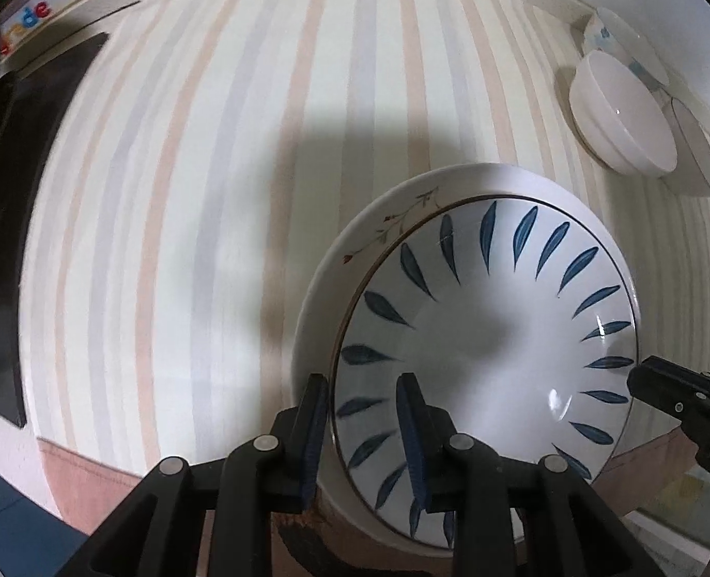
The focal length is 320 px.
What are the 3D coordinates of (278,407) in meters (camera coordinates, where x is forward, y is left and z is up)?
(0.157, 0.041, -0.064)

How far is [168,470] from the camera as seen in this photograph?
0.194 ft

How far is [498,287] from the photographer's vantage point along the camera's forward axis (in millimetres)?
141

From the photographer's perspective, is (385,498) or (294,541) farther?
(294,541)

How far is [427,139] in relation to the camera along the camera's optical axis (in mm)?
177

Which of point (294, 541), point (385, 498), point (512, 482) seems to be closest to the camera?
point (512, 482)

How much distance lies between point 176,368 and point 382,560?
0.183 meters

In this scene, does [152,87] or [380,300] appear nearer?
[380,300]

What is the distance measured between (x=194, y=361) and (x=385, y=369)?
0.346 ft

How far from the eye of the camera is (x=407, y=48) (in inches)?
7.20

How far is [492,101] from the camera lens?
0.605 ft

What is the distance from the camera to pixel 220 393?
15.5 cm

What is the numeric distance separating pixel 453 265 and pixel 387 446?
86 mm

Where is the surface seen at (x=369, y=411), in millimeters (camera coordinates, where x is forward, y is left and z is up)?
(125, -6, -51)

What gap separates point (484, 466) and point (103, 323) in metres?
0.212

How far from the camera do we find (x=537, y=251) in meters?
0.139

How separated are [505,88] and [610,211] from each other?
5.05 inches

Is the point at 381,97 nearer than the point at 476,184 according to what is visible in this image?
No

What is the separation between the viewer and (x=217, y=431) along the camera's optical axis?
0.153m

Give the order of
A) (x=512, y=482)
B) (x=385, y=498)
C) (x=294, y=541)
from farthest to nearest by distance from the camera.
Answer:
(x=294, y=541) → (x=385, y=498) → (x=512, y=482)

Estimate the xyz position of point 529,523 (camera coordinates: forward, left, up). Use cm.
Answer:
(5.2, -4.3, -5.7)

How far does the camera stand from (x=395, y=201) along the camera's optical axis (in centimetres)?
12.0

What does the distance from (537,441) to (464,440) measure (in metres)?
0.104
